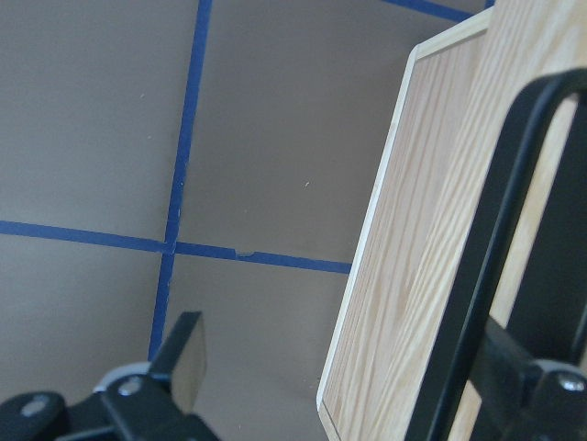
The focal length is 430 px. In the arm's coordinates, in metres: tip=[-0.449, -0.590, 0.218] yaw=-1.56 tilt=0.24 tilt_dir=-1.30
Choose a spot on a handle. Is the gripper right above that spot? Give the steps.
Handle: at (495, 230)
Spot straight below the gripper: (262, 228)
Offset right in the image ≈ 0.035 m
Offset up in the image ≈ 0.041 m
Image right, in the arm's axes = (cos(yaw), sin(yaw)) = (cos(-1.56), sin(-1.56)) = (0.011, -1.000)
Image up, in the arm's axes = (-sin(yaw), cos(yaw)) = (1.000, 0.011)
Move = offset right · image right + offset up · image up = 0.035 · (0.011, -1.000) + 0.041 · (1.000, 0.011) = (0.041, -0.035) m
Target = tip + move = (-0.449, -0.590) + (0.041, -0.035) = (-0.408, -0.625) m
Distance to move = √(0.041² + (-0.035)²) = 0.054 m
Lined up (within 0.02 m)? 0.054 ≥ 0.02, so no
